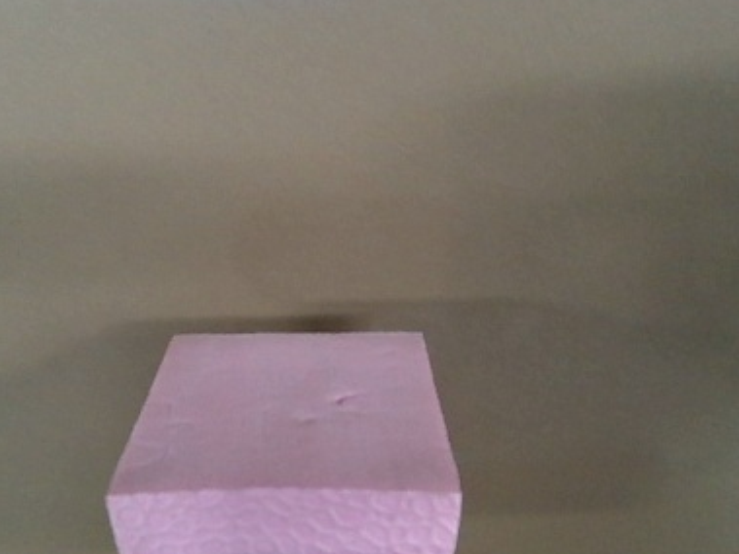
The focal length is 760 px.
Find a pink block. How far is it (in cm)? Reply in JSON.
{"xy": [285, 498], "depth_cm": 12.5}
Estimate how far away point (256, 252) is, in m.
0.212
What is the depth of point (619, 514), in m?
0.258
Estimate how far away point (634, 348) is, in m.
0.227
